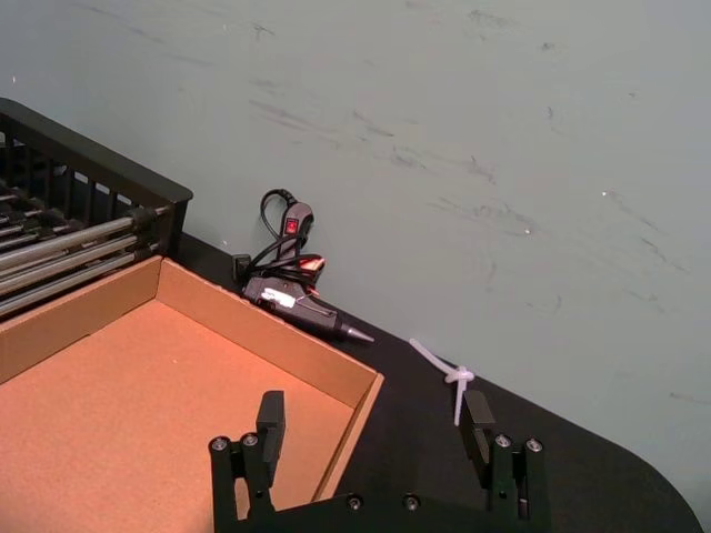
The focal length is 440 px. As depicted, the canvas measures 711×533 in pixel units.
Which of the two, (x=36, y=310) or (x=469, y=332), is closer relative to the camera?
(x=36, y=310)

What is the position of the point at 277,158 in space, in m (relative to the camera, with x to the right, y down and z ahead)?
(-0.076, -0.108, 0.411)

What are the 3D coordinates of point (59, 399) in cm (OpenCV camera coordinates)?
(-17.6, 7.5, 25.6)

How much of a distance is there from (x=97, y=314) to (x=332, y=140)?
0.233 m

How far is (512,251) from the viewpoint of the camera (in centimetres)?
37.3

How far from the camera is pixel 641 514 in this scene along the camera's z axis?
0.346 metres

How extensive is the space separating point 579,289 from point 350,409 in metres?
0.215

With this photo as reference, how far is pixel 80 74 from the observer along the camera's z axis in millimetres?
449

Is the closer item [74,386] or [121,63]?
[74,386]

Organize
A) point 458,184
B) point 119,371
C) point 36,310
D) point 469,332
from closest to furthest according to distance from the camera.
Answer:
point 36,310 < point 119,371 < point 458,184 < point 469,332

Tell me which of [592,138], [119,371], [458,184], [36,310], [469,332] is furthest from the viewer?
[469,332]

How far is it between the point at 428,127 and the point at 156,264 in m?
0.245

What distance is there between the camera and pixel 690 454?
39.2cm

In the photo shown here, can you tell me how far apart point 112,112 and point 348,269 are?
29.7 cm

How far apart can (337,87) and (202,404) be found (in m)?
0.273

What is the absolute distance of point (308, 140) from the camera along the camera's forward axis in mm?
395

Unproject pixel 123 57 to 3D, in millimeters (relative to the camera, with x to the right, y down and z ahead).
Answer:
(-231, -213, 426)

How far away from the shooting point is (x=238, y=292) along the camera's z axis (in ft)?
1.355

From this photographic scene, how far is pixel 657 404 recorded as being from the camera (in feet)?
1.258

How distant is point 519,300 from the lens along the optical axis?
38.7cm

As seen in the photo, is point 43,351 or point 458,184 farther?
point 458,184

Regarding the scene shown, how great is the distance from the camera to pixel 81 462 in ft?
0.755

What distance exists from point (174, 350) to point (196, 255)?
147 mm
